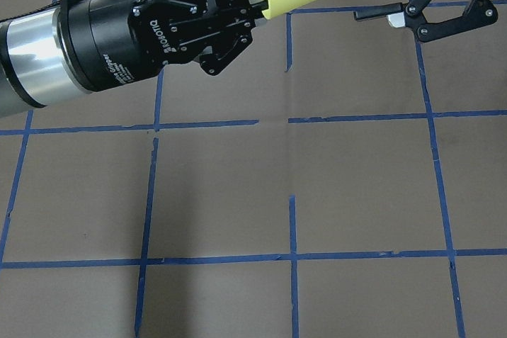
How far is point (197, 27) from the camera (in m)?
0.411
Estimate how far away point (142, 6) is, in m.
0.383
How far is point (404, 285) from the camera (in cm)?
76.2
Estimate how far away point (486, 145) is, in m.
0.842
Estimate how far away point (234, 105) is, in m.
0.905
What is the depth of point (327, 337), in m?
0.731
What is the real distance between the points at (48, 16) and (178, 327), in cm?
52.8
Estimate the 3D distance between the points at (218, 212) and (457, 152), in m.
0.416
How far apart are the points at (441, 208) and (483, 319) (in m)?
0.173
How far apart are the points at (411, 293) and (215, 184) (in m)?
0.356
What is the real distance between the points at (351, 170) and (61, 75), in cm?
54.6
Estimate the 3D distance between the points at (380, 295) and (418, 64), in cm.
41.9
